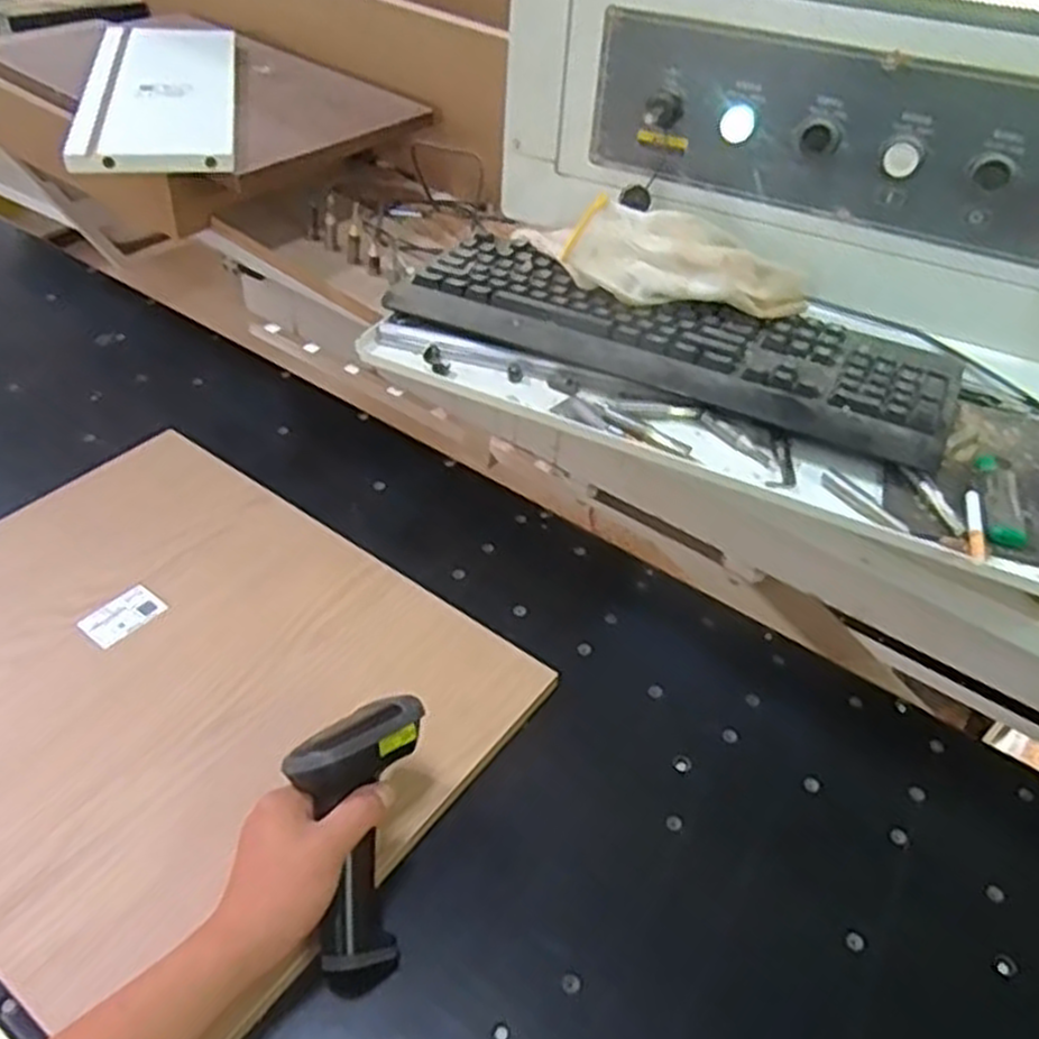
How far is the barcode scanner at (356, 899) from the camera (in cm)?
57.1
